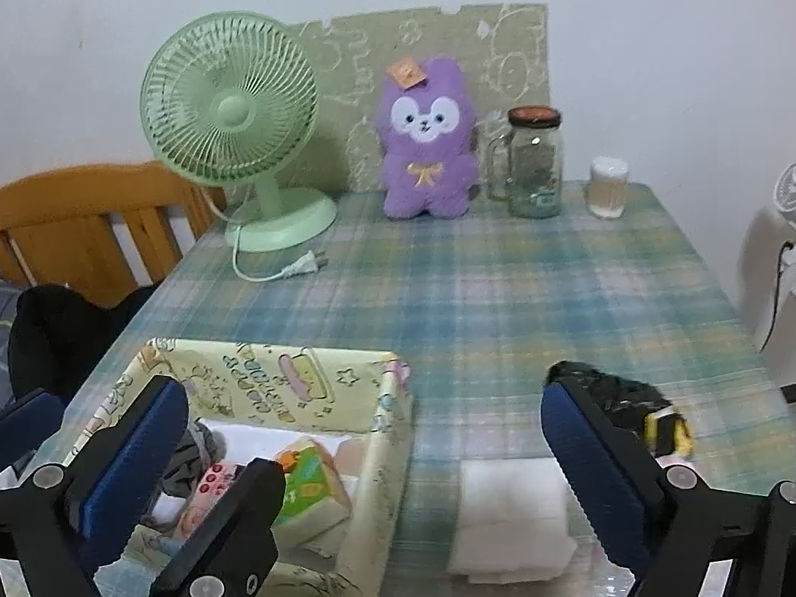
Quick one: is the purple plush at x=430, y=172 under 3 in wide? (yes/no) no
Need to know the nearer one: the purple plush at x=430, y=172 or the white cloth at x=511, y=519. white cloth
